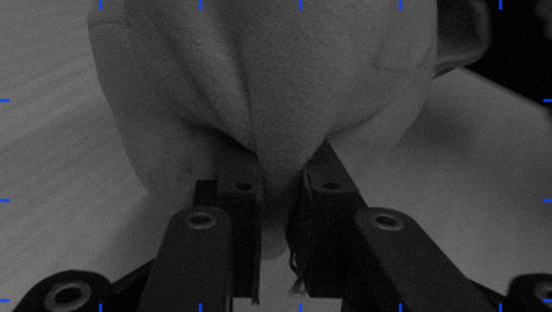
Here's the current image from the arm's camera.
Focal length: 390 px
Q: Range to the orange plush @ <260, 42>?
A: 7.7 centimetres
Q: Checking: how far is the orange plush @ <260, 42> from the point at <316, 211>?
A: 3.5 centimetres
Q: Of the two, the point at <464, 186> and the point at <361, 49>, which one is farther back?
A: The point at <464, 186>
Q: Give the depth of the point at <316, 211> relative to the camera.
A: 7.8 centimetres
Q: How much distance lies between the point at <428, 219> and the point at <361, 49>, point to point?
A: 18.2 centimetres
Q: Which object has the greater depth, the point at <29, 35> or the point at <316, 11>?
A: The point at <29, 35>
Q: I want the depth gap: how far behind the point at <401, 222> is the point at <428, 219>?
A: 16.5 centimetres
